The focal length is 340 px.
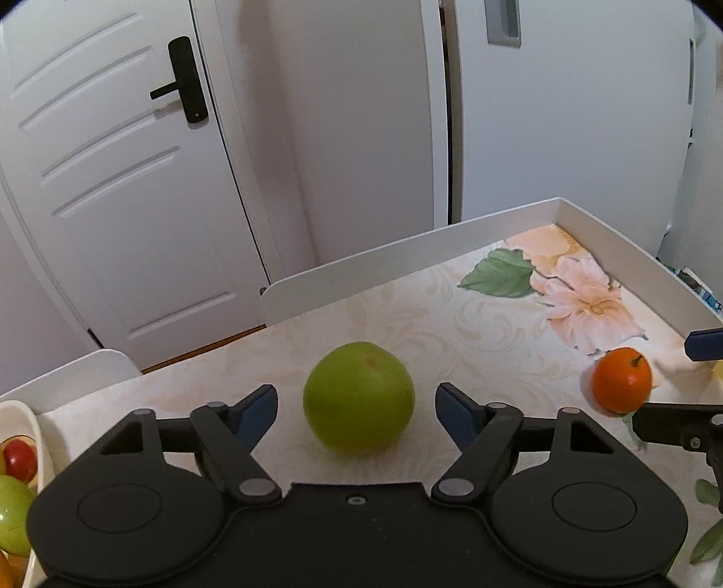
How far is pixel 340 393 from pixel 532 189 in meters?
0.345

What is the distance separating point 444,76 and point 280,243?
0.971 metres

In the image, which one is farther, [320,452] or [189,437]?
[320,452]

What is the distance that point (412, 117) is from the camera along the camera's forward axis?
0.274m

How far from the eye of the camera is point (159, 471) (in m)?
0.059

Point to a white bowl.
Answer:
(27,421)

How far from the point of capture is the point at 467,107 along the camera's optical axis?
9.88 inches

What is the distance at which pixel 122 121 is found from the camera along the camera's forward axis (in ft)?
2.192

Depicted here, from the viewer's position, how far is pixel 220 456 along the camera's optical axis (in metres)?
0.071

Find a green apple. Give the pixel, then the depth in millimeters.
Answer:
(359, 398), 136 millimeters

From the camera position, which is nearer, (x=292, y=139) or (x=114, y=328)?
(x=292, y=139)

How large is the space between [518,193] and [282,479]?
36.1 centimetres

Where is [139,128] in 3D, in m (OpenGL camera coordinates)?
(-0.621, 0.528, -0.707)

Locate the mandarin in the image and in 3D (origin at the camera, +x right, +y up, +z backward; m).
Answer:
(622,380), at (0.140, -0.036, -0.136)

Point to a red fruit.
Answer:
[21, 459]

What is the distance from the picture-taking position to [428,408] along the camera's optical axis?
17.3 cm

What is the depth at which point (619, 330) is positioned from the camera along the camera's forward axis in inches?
7.31

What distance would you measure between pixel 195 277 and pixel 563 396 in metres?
1.159

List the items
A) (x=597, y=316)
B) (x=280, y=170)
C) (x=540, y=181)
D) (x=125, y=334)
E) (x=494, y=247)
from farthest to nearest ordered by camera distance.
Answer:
(x=125, y=334) > (x=280, y=170) > (x=540, y=181) > (x=494, y=247) > (x=597, y=316)

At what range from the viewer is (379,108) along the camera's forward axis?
0.327 m

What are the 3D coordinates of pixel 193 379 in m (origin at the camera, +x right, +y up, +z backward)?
(-0.109, -0.044, -0.204)
